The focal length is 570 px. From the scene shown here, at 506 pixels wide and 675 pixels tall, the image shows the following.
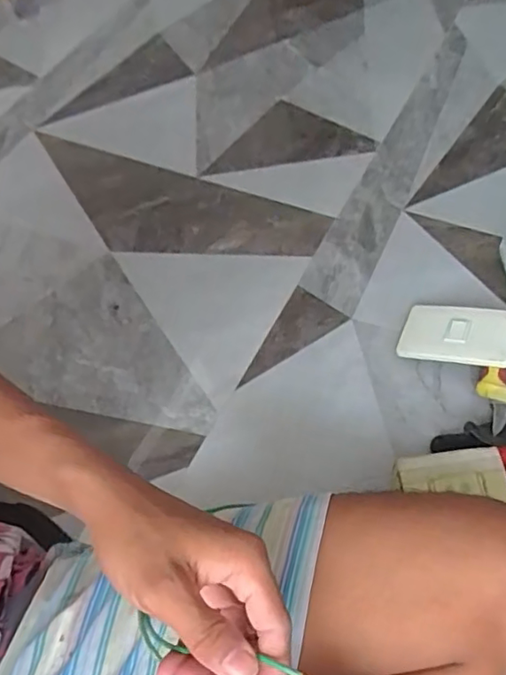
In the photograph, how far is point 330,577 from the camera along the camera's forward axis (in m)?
0.327

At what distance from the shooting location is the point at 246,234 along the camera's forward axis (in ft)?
2.597

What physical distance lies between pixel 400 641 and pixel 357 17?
1.083m

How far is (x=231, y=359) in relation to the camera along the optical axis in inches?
25.78

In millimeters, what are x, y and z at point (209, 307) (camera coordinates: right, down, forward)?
(-45, -24, 714)

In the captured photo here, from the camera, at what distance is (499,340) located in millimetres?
558

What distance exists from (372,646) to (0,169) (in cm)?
89.6

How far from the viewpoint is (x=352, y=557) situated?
0.328 meters

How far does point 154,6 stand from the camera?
1.262 m

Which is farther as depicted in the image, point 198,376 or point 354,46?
point 354,46

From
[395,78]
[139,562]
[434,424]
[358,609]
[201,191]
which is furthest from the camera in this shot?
[395,78]

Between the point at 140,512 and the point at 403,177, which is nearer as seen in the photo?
the point at 140,512

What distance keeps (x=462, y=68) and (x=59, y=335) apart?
2.398ft

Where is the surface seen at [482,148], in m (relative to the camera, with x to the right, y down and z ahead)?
(0.332, -0.255, 0.845)

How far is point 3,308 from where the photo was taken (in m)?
0.773

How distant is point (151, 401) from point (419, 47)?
773mm

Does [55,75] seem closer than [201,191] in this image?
No

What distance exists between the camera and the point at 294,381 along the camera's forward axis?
2.047 feet

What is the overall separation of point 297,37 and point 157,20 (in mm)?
288

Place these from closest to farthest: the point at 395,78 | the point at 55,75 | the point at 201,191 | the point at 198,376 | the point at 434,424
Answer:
1. the point at 434,424
2. the point at 198,376
3. the point at 201,191
4. the point at 395,78
5. the point at 55,75

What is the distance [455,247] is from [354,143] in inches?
9.93

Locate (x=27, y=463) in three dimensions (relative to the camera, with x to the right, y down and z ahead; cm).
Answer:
(-11.8, 7.2, 31.6)

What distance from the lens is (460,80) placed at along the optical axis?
36.83 inches
